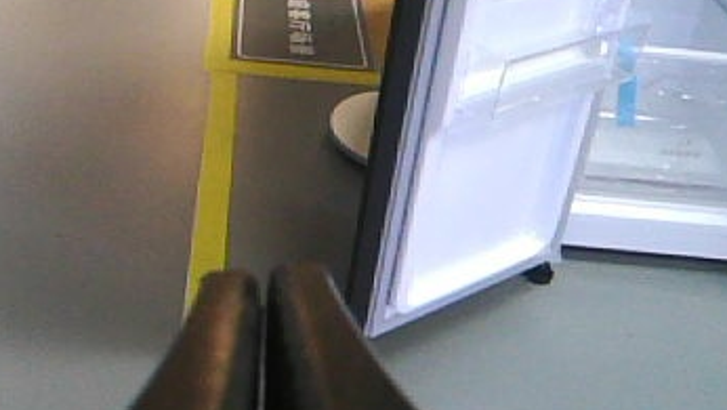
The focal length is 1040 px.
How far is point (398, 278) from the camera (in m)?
1.327
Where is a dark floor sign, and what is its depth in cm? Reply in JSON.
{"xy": [295, 24], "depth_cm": 233.8}
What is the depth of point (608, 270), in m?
1.638
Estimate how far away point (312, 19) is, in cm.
236.9
